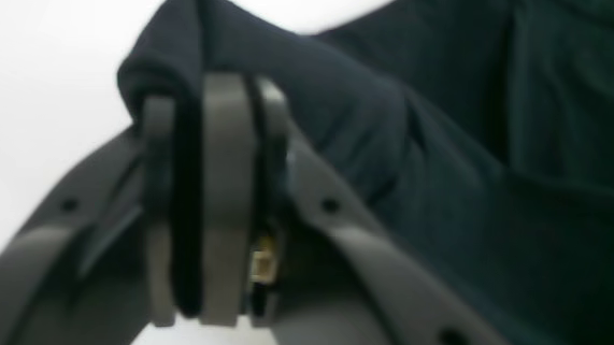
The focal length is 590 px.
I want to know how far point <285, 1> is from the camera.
0.421 meters

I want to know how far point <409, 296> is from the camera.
0.074 meters

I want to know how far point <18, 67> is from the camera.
0.370 meters

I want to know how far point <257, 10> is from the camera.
0.414 meters

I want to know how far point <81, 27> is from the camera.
0.392 meters

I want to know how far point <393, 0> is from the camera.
0.416 meters

